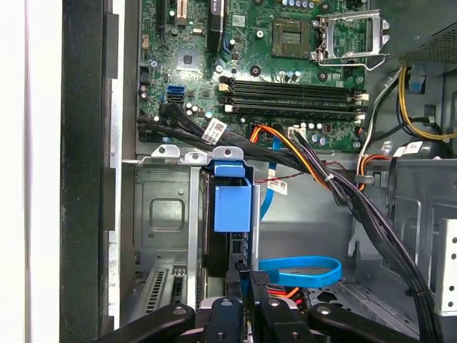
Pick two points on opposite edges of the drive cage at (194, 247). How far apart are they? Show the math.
Actual span ~ 8.9 cm
Opposite edges: (191, 151), (197, 302)
Apparent span = sqrt((197 - 191)**2 + (302 - 151)**2) = 151 px
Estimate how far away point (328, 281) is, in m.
0.17
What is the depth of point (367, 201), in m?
0.24
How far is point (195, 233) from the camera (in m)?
0.16
